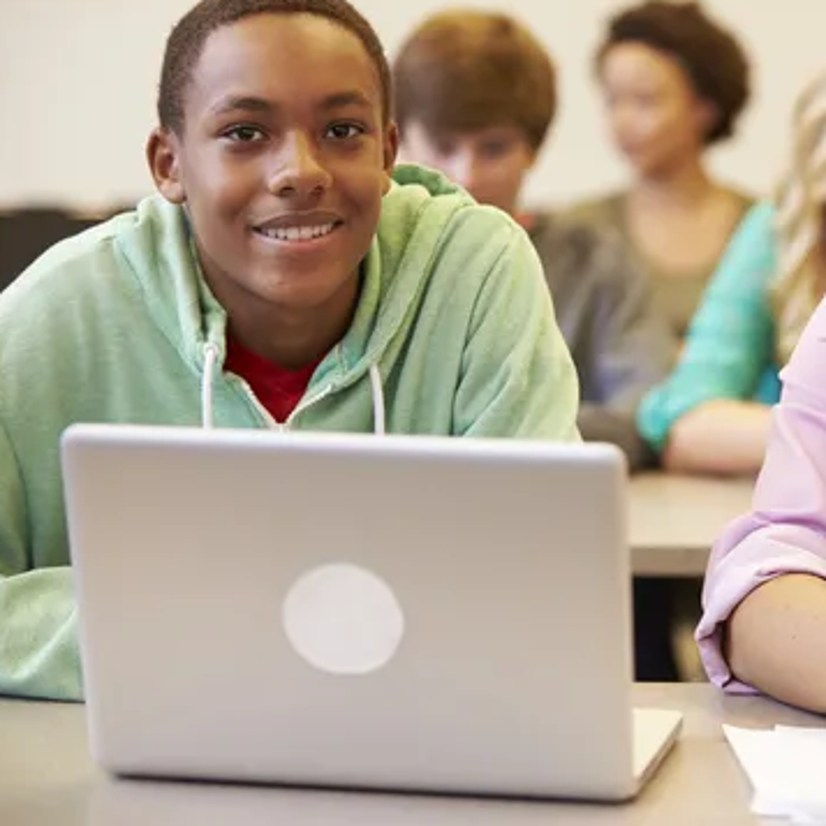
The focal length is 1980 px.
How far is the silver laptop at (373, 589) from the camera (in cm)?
121.6
